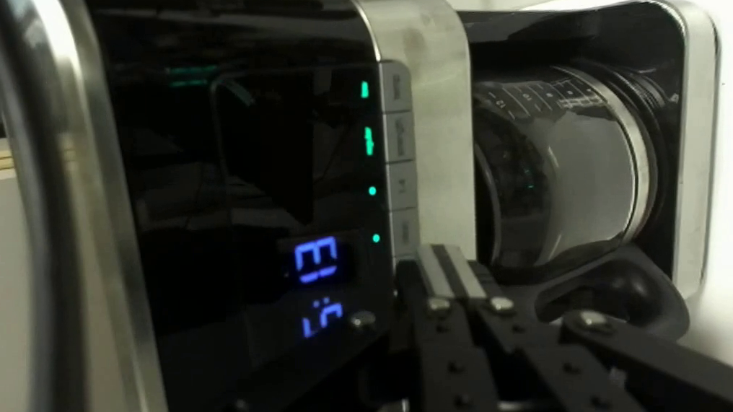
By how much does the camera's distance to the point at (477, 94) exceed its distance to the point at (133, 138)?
The point at (477, 94) is farther by 0.148 m.

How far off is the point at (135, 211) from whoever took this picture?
It's about 0.136 m away.

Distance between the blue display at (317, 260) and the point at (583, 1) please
About 0.327 m.

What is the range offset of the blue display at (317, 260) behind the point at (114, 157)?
0.035 m farther.

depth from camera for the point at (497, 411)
0.087 m from the camera.

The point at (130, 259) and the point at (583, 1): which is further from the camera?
The point at (583, 1) lies farther out.

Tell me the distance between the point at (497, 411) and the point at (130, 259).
It's about 0.099 m.

